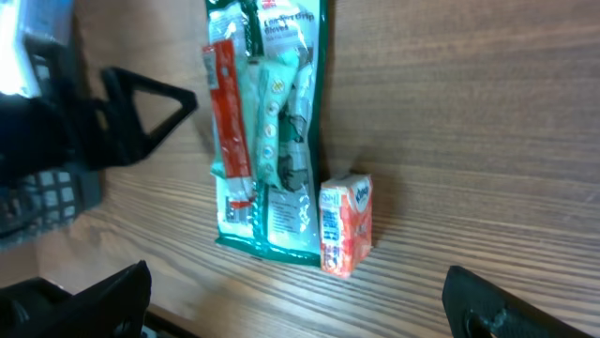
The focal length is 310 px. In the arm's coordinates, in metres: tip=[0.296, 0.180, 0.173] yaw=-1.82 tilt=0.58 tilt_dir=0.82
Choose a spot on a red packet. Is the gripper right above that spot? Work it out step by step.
Red packet: at (219, 55)
Going straight down, the gripper lands at: (407, 180)
Error right in the picture ≈ -0.153 m
Error up in the picture ≈ 0.103 m
Picture right, in the arm's axes = (cos(yaw), sin(yaw)) = (cos(-1.82), sin(-1.82)) = (-0.247, -0.969)
Picture up, in the arm's axes = (-sin(yaw), cos(yaw)) = (0.969, -0.247)
Move = error right × picture right + error up × picture up = -0.153 × (-0.247, -0.969) + 0.103 × (0.969, -0.247) = (0.138, 0.123) m
New position = tip + move = (0.296, 0.180) + (0.138, 0.123) = (0.434, 0.303) m
Distance to move = √(0.138² + 0.123²) = 0.185 m
Lined up (within 0.02 m)? 0.185 ≥ 0.02, so no
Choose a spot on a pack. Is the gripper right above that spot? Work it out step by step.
Pack: at (274, 29)
Going straight down, the gripper lands at: (407, 180)
Error right in the picture ≈ -0.117 m
Error up in the picture ≈ 0.128 m
Picture right, in the arm's axes = (cos(yaw), sin(yaw)) = (cos(-1.82), sin(-1.82)) = (-0.247, -0.969)
Picture up, in the arm's axes = (-sin(yaw), cos(yaw)) = (0.969, -0.247)
Move = error right × picture right + error up × picture up = -0.117 × (-0.247, -0.969) + 0.128 × (0.969, -0.247) = (0.153, 0.082) m
New position = tip + move = (0.296, 0.180) + (0.153, 0.082) = (0.449, 0.262) m
Distance to move = √(0.153² + 0.082²) = 0.174 m
Lined up (within 0.02 m)? 0.174 ≥ 0.02, so no
